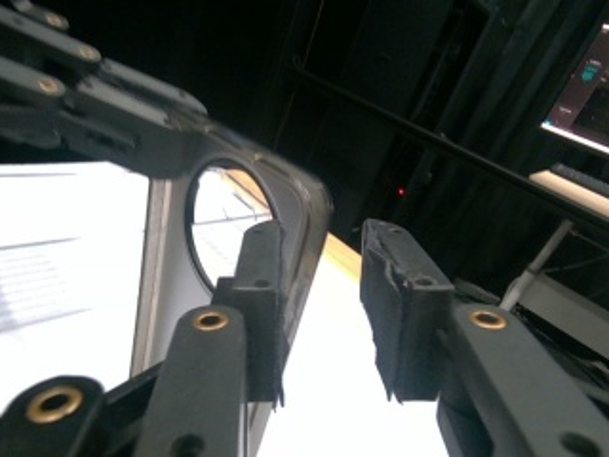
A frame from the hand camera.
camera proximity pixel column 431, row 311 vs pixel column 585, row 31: pixel column 431, row 311
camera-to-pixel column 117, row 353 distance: 30 cm
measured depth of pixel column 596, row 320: 149 cm
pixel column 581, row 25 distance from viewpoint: 170 cm
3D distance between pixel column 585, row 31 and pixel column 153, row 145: 210 cm
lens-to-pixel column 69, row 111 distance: 13 cm
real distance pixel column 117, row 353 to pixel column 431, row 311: 28 cm
